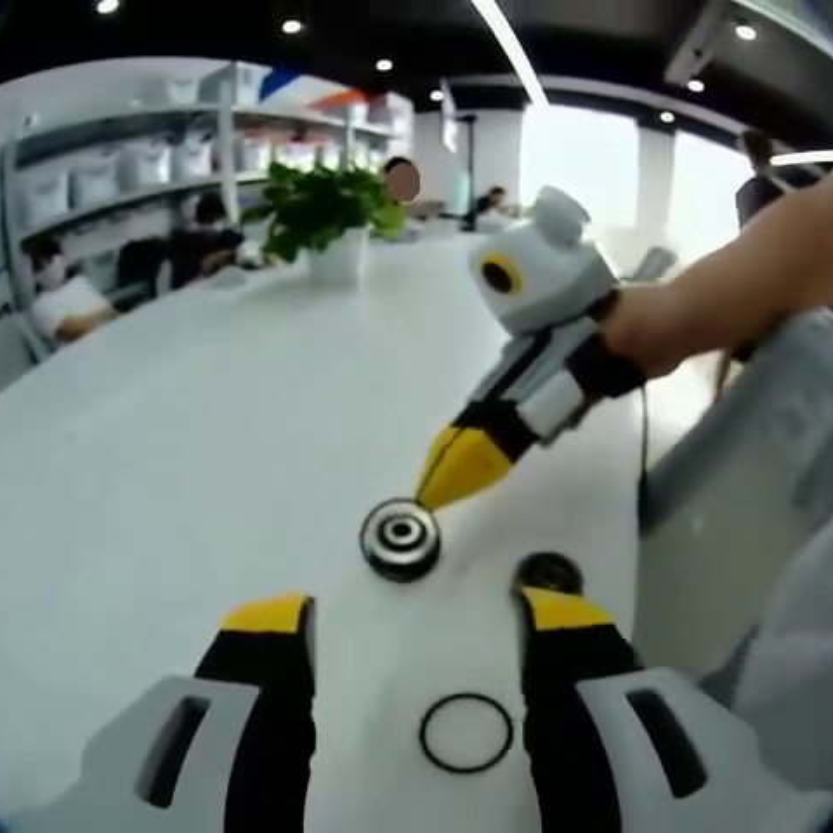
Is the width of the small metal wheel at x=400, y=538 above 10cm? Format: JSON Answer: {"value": false}
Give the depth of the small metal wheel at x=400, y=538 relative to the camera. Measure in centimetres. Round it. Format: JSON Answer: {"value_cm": 21}
